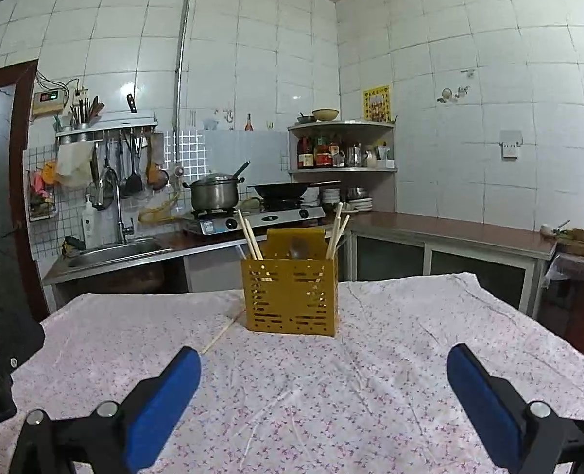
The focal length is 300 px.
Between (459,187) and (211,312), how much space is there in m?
1.651

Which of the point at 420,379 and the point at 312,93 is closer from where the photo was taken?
the point at 420,379

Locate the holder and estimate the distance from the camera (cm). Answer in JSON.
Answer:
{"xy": [291, 297], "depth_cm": 47.4}

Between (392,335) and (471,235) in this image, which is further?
(471,235)

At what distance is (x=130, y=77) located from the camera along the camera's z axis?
137.7cm

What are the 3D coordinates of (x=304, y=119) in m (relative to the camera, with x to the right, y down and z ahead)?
(0.074, -0.834, 1.999)

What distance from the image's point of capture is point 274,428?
0.270 m

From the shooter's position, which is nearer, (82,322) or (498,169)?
(82,322)

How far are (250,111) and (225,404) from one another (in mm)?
1889

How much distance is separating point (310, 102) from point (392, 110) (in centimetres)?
62.6

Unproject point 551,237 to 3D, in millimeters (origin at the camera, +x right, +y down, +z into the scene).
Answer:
(1250, -23, 1048)

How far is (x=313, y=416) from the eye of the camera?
11.27 inches

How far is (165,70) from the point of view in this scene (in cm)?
149.1

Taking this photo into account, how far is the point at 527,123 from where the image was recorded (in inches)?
46.42

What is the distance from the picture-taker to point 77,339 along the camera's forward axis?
438mm

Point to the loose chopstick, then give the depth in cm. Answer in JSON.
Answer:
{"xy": [223, 331], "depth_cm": 49.7}

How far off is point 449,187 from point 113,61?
219.0cm

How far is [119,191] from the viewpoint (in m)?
1.349

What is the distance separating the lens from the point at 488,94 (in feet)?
4.392
